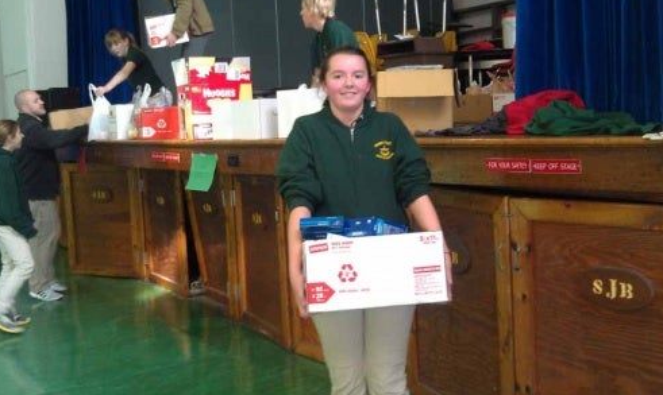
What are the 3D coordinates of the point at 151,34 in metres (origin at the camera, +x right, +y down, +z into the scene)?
(-1.06, -0.97, 4.65)

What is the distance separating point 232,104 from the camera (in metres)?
3.77

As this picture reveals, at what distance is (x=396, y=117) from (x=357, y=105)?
0.14 m

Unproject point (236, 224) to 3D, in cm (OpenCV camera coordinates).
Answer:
(-47, 13, 393)

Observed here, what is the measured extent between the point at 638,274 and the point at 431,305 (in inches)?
34.9

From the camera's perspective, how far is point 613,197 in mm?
2002

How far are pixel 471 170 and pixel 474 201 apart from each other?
11cm

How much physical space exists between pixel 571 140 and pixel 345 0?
23.5ft

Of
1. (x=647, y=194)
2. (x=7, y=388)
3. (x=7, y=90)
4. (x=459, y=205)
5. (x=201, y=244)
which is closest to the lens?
(x=647, y=194)

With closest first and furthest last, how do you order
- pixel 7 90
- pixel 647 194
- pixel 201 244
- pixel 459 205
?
pixel 647 194 < pixel 459 205 < pixel 201 244 < pixel 7 90

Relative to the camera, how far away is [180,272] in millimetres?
4779

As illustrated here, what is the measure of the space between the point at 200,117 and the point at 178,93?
0.25 m

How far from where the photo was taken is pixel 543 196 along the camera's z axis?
7.26 ft

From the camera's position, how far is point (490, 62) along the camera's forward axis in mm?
7974

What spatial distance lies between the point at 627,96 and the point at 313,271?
1426mm

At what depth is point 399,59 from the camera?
3.74 metres

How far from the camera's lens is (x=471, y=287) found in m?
2.45

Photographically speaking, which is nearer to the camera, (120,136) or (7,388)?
(7,388)

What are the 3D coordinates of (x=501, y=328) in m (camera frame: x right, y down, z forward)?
(0.51, 0.39, 2.33)

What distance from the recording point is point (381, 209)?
1990mm

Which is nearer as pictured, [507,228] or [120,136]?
[507,228]

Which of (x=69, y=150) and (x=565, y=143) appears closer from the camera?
(x=565, y=143)

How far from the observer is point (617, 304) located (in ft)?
6.44
